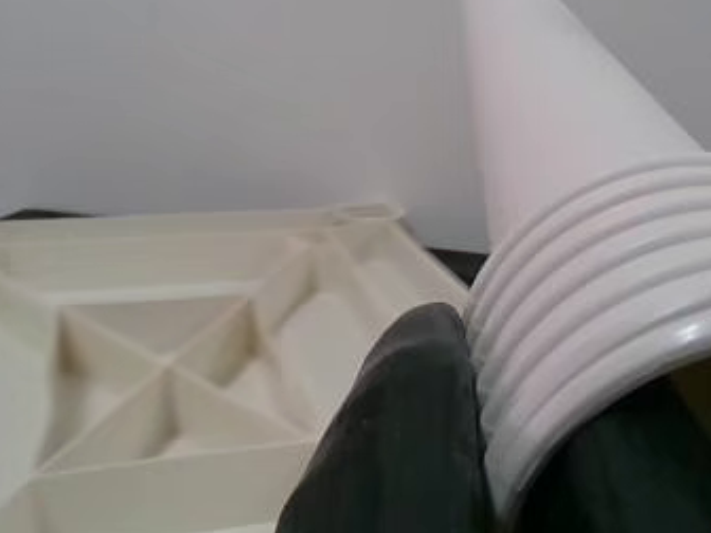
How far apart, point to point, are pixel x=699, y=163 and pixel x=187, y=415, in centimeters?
30.8 centimeters

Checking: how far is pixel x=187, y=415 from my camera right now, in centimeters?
36.1 centimeters

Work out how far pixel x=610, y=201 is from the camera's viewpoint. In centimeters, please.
7.4 centimeters

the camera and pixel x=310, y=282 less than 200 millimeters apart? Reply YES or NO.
NO

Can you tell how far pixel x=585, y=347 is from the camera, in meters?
0.063 meters

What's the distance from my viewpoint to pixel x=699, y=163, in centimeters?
8.0 centimeters

